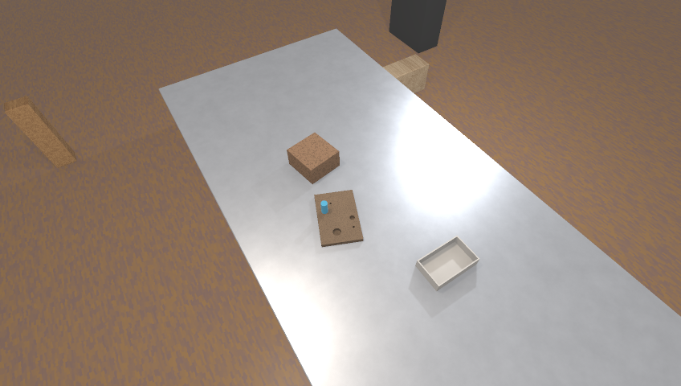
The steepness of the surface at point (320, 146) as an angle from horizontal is 0°.
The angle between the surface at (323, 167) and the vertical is 1°.
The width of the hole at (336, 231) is 2.4cm.
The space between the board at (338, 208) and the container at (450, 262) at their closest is 15.6cm.
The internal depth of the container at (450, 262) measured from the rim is 2.8cm.
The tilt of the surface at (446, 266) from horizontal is 0°.
